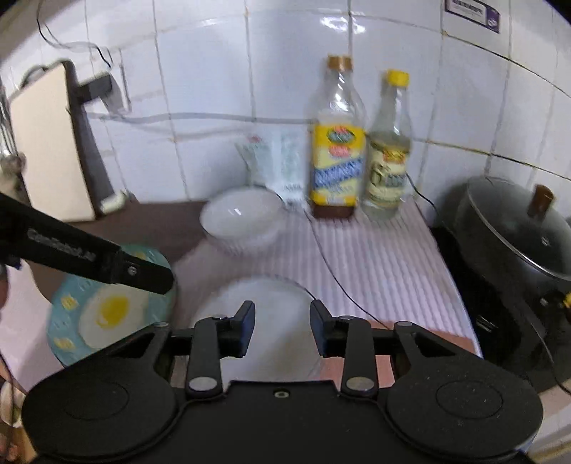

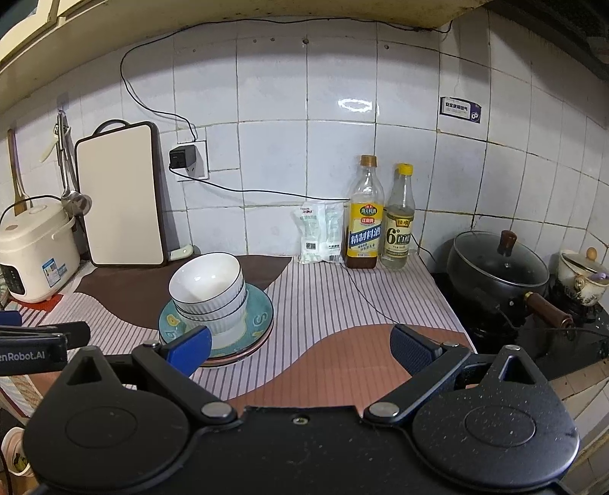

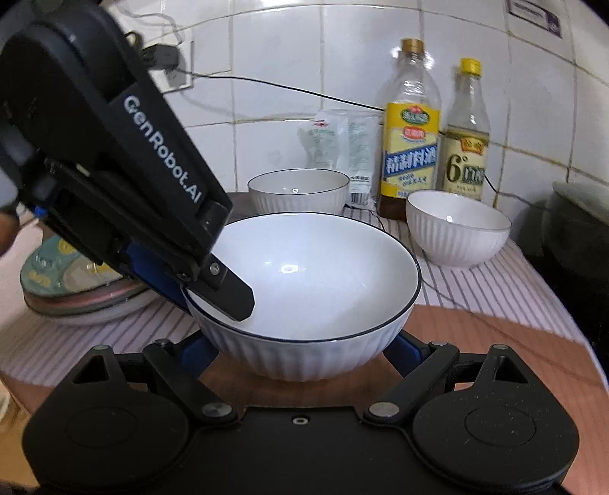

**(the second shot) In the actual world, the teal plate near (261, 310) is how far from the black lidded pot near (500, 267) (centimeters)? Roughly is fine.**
49

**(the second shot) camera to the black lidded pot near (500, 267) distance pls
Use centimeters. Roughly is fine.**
47

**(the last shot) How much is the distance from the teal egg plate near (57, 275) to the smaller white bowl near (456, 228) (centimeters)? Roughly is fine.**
38

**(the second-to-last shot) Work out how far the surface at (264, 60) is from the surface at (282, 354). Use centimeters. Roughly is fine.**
59

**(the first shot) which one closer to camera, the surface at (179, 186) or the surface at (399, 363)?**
surface at (399, 363)

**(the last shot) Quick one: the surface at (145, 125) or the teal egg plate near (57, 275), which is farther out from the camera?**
teal egg plate near (57, 275)

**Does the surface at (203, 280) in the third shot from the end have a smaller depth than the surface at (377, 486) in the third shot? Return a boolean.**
false

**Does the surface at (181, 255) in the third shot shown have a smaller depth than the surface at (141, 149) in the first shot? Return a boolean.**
true

